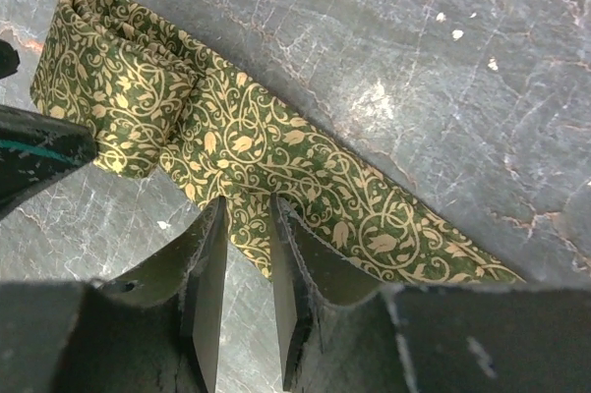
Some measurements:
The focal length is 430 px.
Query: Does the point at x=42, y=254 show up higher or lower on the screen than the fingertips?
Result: Lower
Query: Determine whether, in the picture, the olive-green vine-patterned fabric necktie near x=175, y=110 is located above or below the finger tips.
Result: Above
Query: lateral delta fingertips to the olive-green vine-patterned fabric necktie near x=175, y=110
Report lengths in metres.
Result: Left 0.026 metres
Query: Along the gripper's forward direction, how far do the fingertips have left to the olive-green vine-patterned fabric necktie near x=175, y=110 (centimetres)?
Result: 2.7 centimetres
